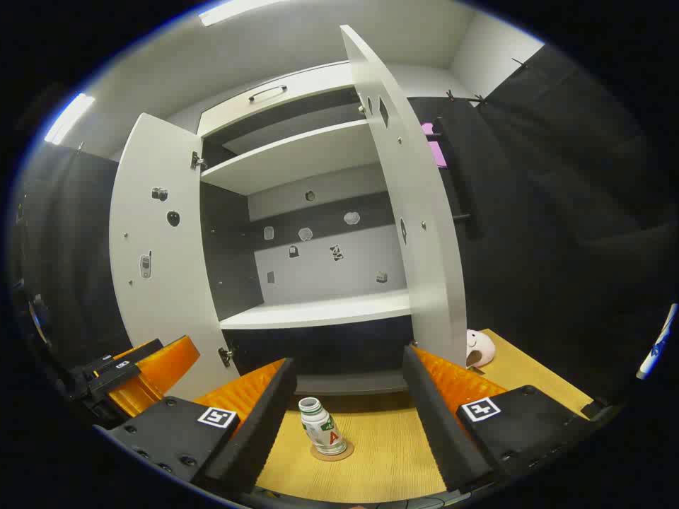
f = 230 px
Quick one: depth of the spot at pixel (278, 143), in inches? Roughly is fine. Roughly 19 inches.
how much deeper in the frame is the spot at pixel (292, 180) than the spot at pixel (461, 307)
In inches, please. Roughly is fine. Just about 24 inches.
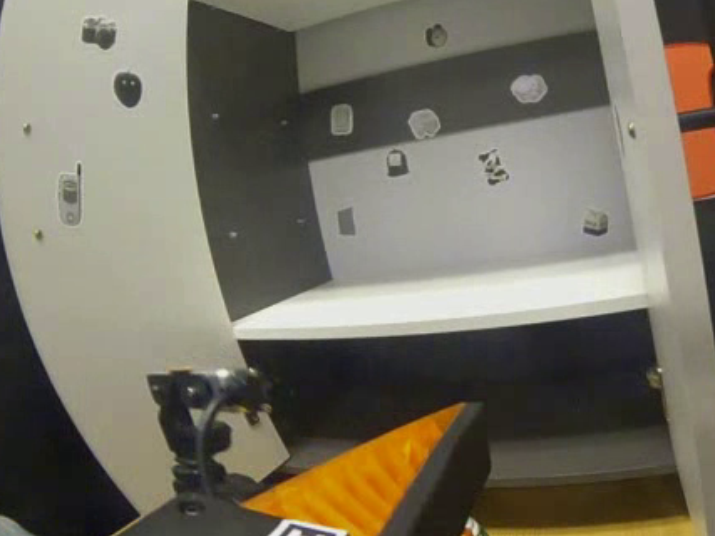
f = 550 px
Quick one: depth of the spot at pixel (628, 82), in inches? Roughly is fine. Roughly 7 inches.
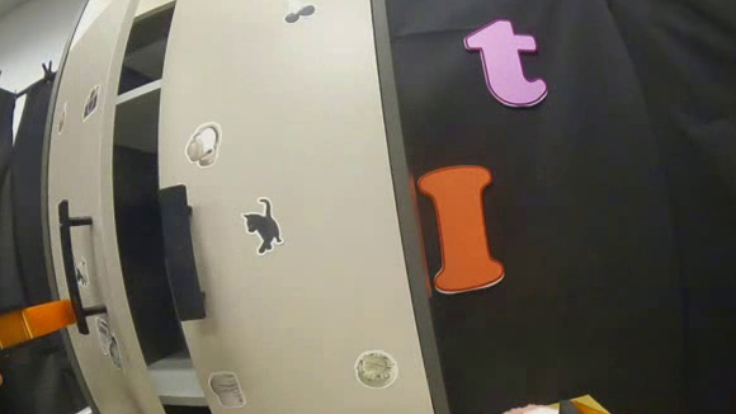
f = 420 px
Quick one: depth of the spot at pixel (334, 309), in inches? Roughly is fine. Roughly 15 inches.
